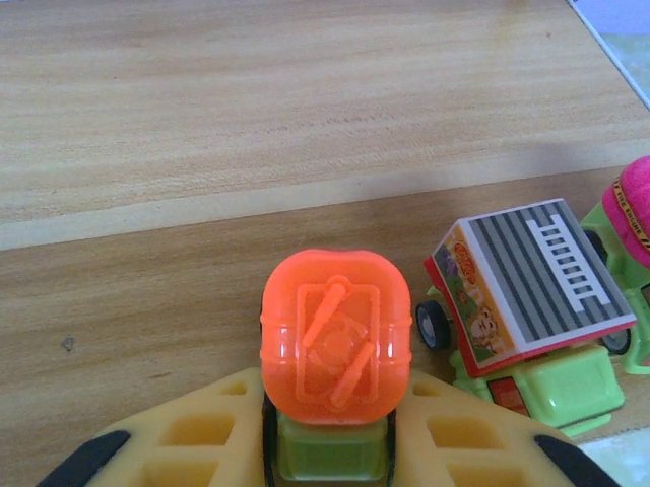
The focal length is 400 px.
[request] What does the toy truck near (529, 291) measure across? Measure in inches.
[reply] about 1.5 inches
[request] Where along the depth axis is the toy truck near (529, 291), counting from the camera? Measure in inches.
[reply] about 3.0 inches
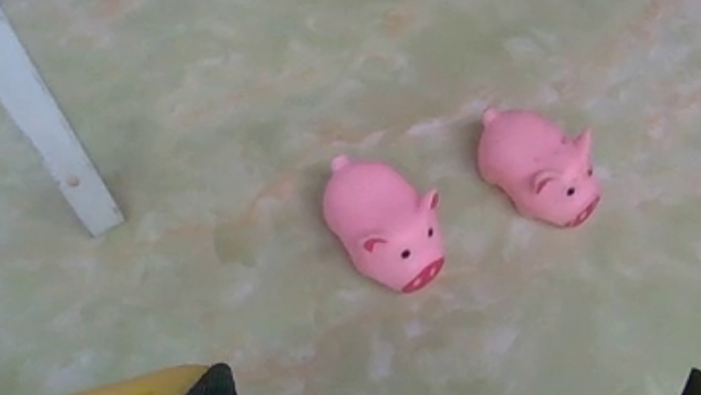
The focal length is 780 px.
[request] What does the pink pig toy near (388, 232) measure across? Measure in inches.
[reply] about 1.7 inches
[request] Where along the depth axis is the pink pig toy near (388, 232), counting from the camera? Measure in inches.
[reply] about 9.7 inches
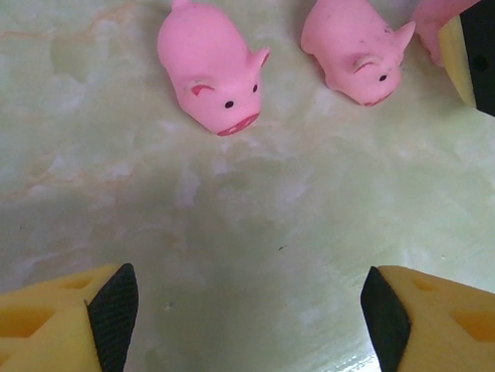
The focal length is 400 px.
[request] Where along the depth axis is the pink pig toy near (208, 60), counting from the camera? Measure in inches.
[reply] about 5.1 inches
